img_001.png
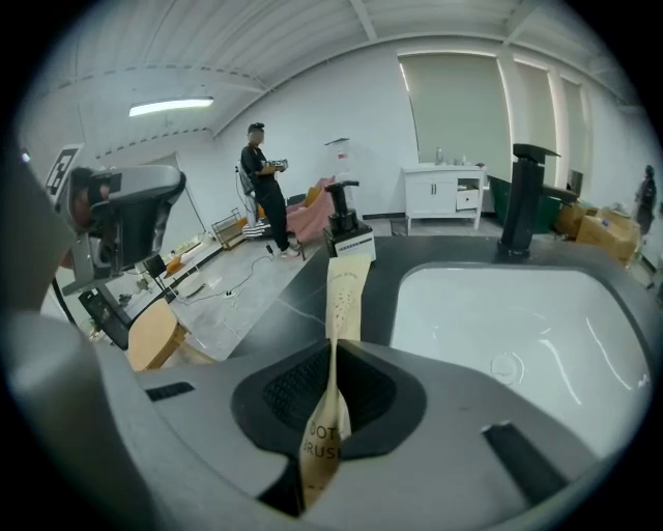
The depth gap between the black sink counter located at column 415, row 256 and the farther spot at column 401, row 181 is 6.2 ft.
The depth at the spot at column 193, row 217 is 9.6 ft.
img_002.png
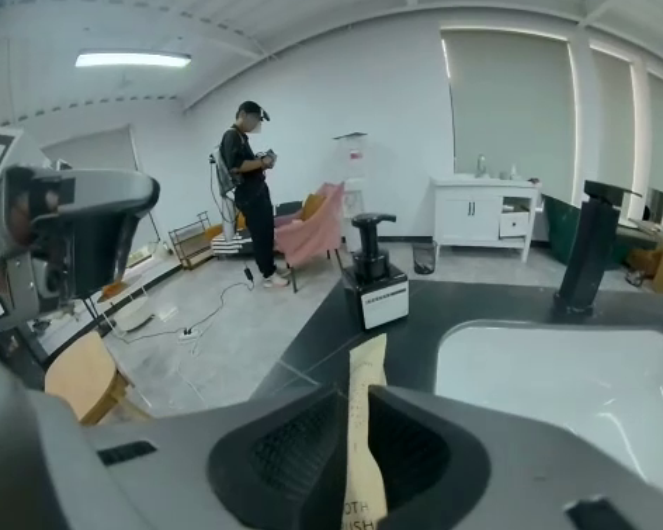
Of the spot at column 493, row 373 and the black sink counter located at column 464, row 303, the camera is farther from the black sink counter located at column 464, row 303.
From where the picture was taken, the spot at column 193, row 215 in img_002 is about 11.8 ft away.
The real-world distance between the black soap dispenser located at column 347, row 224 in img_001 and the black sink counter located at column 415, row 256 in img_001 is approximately 0.4 ft.
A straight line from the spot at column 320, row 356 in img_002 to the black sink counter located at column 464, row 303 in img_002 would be 0.7 ft long.
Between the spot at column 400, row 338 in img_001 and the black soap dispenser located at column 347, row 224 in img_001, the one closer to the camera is the spot at column 400, row 338 in img_001.
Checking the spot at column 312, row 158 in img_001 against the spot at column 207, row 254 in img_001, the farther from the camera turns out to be the spot at column 207, row 254 in img_001.
